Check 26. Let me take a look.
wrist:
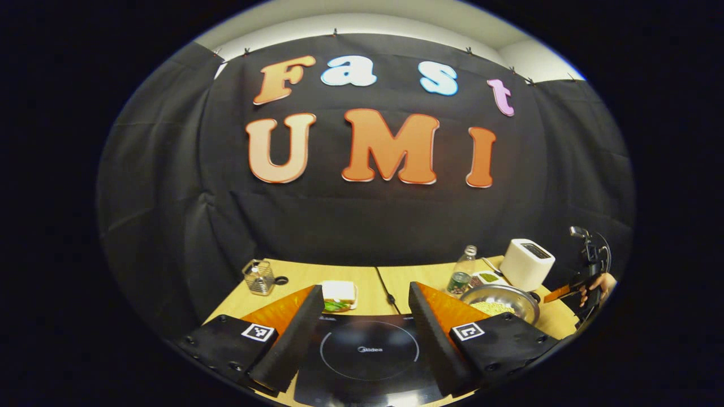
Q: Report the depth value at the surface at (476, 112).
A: 58.9 cm
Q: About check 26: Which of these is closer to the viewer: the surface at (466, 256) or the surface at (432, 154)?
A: the surface at (466, 256)
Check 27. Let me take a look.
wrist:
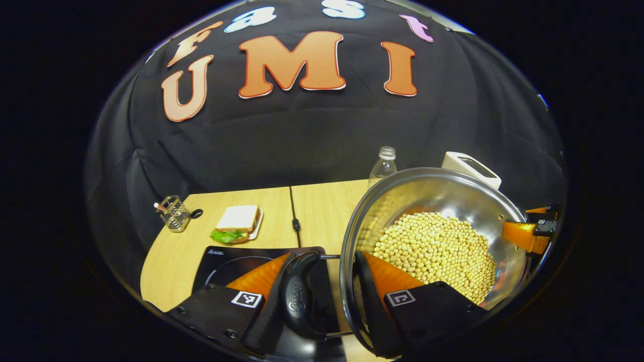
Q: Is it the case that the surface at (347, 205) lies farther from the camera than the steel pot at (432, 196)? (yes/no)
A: yes
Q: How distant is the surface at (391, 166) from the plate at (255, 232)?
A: 36.5 cm
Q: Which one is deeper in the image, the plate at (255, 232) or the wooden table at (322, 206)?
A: the wooden table
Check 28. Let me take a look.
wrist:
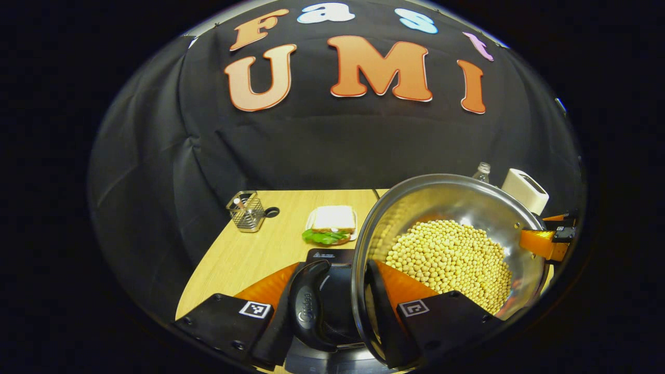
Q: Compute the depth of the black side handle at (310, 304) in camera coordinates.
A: 8.0 cm
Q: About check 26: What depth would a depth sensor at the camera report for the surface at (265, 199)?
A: 70.9 cm
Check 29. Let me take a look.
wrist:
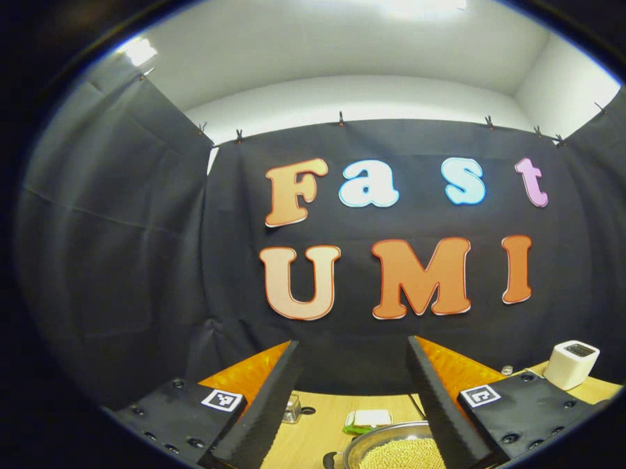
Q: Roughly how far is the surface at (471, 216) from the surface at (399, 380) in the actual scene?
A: 73.0 cm
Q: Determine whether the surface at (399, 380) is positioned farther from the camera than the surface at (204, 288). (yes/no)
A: no
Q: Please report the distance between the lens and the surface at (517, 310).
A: 50.5 cm
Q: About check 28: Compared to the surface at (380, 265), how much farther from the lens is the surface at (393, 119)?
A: 38.6 cm
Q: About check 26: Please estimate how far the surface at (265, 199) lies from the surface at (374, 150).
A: 51.3 cm
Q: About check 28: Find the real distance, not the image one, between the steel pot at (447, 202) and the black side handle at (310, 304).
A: 23.2 cm
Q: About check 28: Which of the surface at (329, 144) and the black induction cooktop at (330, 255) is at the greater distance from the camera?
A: the surface at (329, 144)
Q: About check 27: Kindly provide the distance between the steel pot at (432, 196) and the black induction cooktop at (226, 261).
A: 41.6 cm
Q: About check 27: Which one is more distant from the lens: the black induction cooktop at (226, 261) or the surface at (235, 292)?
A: the black induction cooktop at (226, 261)
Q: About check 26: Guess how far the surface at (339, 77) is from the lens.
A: 57.2 cm
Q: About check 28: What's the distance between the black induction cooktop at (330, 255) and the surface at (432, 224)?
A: 21.0 cm
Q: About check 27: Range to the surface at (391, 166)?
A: 28.0 cm
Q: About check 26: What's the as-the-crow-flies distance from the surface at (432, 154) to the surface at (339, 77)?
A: 53.8 cm
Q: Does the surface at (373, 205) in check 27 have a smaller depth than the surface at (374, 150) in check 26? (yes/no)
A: yes
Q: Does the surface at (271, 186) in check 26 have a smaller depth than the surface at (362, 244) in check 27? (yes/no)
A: no
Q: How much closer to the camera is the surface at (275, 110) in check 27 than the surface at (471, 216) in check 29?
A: 13.3 cm
